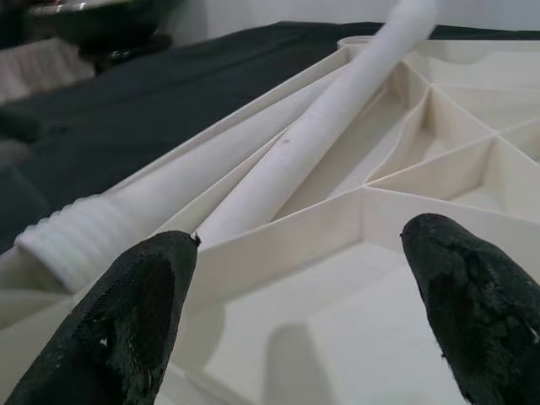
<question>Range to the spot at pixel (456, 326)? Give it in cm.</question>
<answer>8</answer>
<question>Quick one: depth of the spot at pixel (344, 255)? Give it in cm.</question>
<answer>18</answer>
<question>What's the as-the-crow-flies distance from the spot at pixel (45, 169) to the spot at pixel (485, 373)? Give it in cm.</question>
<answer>37</answer>
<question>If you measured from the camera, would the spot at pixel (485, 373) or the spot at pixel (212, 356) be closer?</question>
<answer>spot at pixel (485, 373)</answer>
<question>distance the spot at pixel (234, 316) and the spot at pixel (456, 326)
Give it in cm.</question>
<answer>10</answer>
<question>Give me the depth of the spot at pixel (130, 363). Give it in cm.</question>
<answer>6</answer>
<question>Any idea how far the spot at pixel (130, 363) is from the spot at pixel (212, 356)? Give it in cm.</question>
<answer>8</answer>
